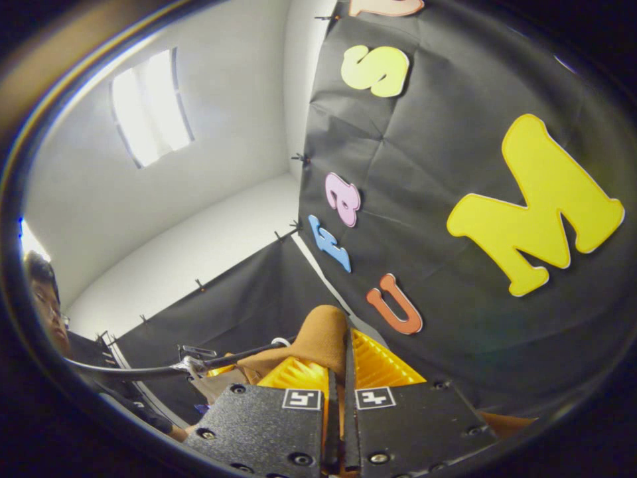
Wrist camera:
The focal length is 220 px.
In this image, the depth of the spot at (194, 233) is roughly 72.9 in.
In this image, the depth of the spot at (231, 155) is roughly 70.6 in.
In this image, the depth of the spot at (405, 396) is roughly 2.2 in.
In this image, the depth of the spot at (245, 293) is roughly 48.5 in.
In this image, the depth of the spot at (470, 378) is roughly 18.3 in.
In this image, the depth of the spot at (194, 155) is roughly 59.4 in.
